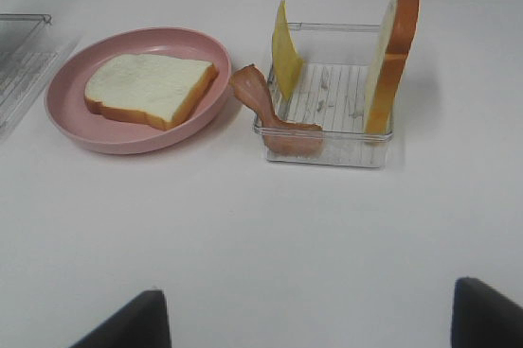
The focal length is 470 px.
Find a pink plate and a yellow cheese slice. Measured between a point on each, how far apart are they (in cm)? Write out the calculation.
Pink plate: pixel (99, 134), depth: about 50.9 cm
Yellow cheese slice: pixel (287, 61), depth: about 53.8 cm
Difference across the image: about 21.7 cm
Depth difference = 53.8 - 50.9 = 2.9 cm
Total distance = sqrt(difference across the image^2 + depth difference^2) = sqrt(21.7^2 + 2.9^2) = 21.9 cm
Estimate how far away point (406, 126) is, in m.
0.507
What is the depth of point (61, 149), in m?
0.505
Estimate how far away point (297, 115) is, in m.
0.526
